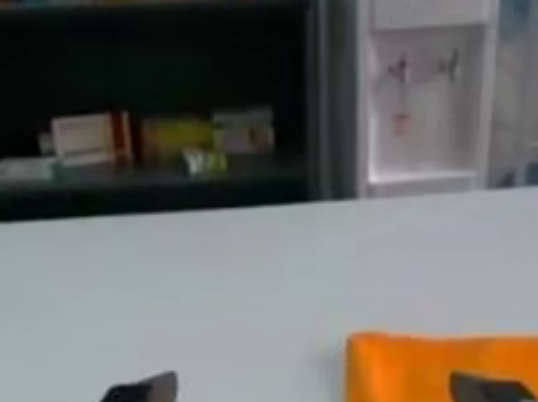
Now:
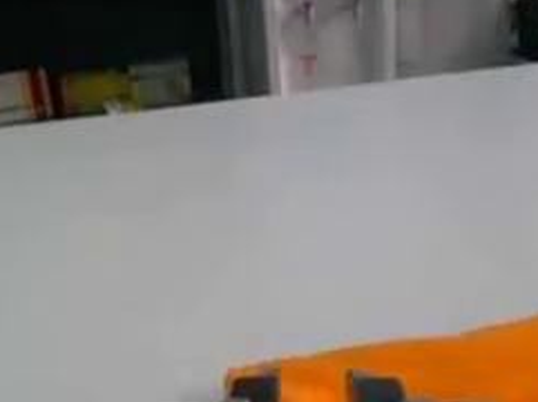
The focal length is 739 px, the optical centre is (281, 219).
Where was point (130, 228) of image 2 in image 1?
[238, 378]
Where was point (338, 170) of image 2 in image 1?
[476, 313]
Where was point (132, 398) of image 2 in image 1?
out of view
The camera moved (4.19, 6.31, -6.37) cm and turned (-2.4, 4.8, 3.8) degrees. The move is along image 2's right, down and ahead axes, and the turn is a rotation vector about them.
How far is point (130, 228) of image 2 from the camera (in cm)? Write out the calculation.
In image 1: (238, 378)
Lens distortion: small
With the camera's turn undone = (238, 378) rotated by (2.4, -4.8, -3.8) degrees = (186, 352)
Parallax in y = 352 - 228 = 124 px
Pixels from centre = 352 - 219 = 133 px
Depth = (focal length × move down - pixels from centre × move ahead) / parallax = (739 × 6.31 - 133 × (-6.37)) / 124 = (4663.09 - (-847.21)) / 124 = 5510.3 / 124 = 44.4 cm
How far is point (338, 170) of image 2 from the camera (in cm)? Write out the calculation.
In image 1: (476, 313)
Lens distortion: small
With the camera's turn undone = (476, 313) rotated by (2.4, -4.8, -3.8) degrees = (415, 269)
Parallax in y = 269 - 170 = 99 px
Pixels from centre = 269 - 219 = 50 px
Depth = (focal length × move down - pixels from centre × move ahead) / parallax = (739 × 6.31 - 50 × (-6.37)) / 99 = (4663.09 - (-318.5)) / 99 = 4981.59 / 99 = 50.3 cm
